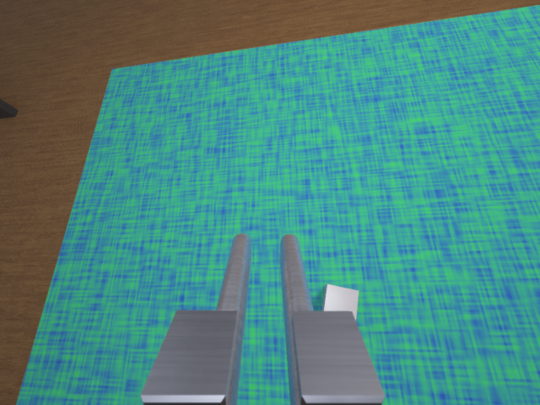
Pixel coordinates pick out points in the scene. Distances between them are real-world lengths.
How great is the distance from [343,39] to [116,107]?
20.95 inches

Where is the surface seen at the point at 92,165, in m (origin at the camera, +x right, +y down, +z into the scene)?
(-0.372, -0.077, 0.511)

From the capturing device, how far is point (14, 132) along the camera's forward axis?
4.911ft

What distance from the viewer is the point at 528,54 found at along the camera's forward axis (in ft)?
1.475

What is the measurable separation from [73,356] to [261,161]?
43.8 centimetres

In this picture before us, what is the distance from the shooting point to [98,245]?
44.5 centimetres

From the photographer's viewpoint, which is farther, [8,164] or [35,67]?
[35,67]

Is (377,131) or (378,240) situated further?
(377,131)

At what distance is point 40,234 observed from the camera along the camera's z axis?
121.1cm

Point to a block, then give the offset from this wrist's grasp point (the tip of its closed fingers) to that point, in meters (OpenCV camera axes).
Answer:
(340,299), offset (0.094, 0.100, 0.181)

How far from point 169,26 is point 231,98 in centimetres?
158.1

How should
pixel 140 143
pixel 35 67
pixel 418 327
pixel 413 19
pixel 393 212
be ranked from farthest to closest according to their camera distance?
pixel 35 67, pixel 413 19, pixel 140 143, pixel 393 212, pixel 418 327

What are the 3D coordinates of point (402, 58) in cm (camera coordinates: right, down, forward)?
(26.4, -28.8, 48.9)

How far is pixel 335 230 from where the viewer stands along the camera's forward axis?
0.391 metres

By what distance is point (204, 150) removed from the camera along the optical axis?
18.99 inches

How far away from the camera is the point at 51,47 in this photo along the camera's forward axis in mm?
1748

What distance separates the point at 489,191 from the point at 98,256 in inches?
25.94

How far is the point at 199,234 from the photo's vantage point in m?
0.423
